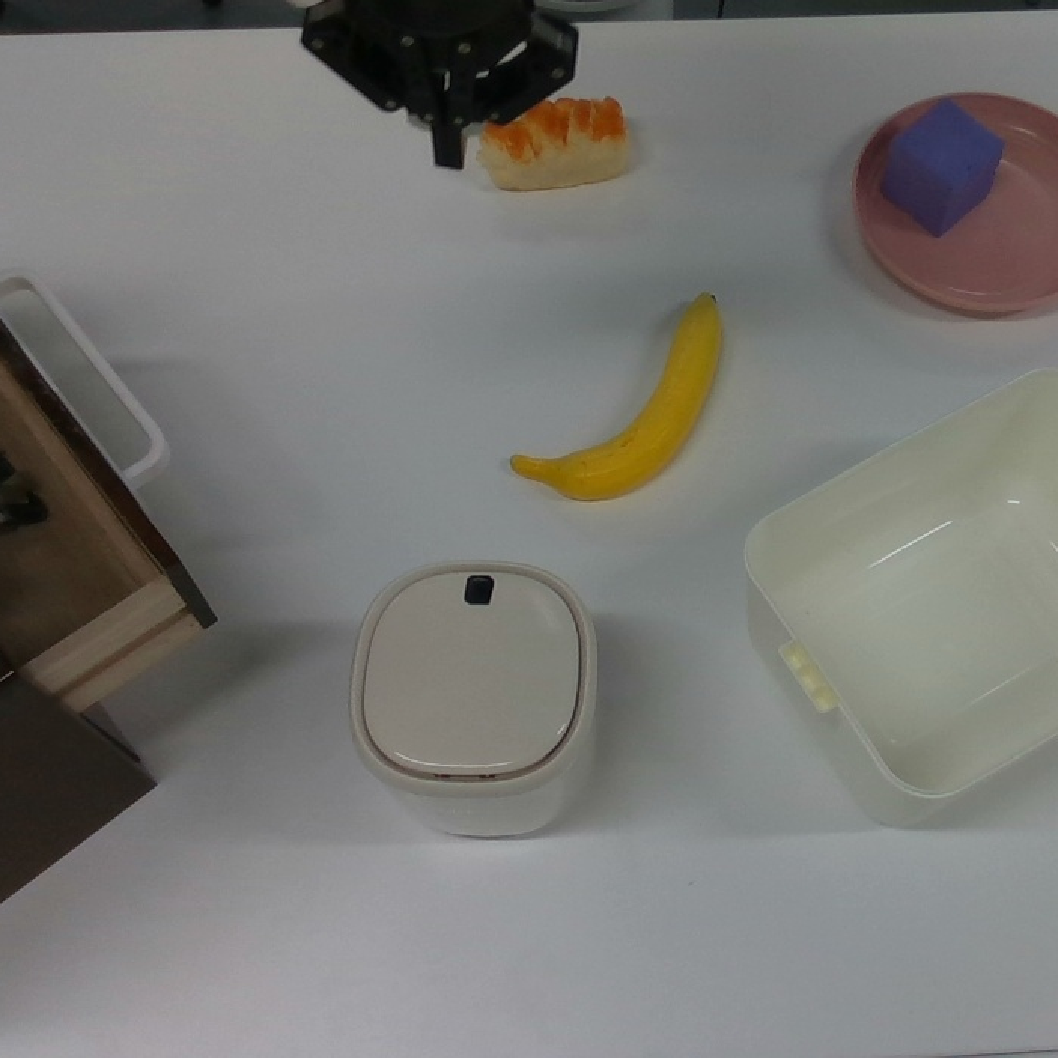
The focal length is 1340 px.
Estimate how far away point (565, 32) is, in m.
0.627
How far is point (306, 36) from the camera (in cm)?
60.9
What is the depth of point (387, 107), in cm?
65.2
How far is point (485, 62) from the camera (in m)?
0.621
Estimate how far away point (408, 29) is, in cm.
56.6
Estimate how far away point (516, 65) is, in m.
0.642
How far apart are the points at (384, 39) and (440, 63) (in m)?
0.027
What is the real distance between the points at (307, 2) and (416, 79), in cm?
13.2
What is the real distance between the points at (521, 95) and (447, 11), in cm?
8.6
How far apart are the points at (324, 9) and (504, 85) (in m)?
0.092
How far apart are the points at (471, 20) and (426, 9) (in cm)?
2.1
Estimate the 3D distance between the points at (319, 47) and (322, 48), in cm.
0.2
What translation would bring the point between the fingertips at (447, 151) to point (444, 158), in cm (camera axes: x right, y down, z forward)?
0.0, 0.6, -0.9
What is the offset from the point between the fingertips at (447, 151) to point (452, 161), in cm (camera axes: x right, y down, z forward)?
0.4, 0.8, -0.9
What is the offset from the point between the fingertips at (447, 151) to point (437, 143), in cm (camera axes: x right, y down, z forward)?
-0.1, 0.2, -2.3
